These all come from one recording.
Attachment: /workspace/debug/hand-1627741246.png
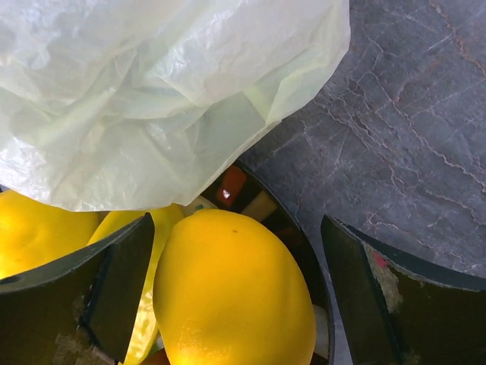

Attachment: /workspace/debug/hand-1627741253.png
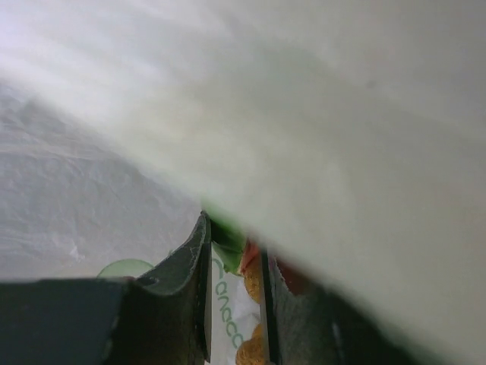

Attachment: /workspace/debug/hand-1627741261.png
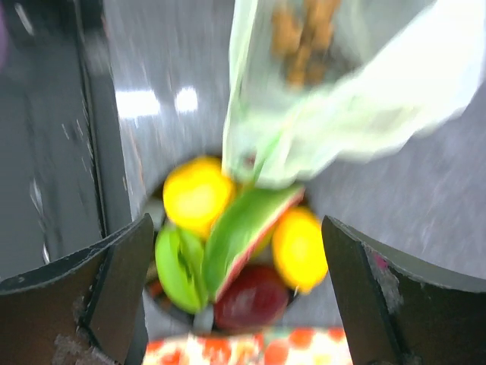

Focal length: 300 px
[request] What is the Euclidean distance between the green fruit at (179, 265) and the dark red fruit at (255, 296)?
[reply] 8.7 centimeters
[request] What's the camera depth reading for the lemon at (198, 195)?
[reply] 29.5 centimeters
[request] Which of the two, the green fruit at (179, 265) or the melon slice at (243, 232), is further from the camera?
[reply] the green fruit
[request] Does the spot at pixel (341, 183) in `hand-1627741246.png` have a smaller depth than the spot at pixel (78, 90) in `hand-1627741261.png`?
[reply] yes
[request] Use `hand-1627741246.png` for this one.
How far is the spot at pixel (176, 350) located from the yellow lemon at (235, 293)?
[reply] 3.0 centimeters
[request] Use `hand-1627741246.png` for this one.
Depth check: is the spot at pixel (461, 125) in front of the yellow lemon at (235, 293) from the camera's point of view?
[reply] no
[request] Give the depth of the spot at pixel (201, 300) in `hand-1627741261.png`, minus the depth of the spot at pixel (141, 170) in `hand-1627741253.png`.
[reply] 9.6 centimeters
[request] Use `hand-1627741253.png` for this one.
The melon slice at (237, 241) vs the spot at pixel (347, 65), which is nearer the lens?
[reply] the melon slice at (237, 241)
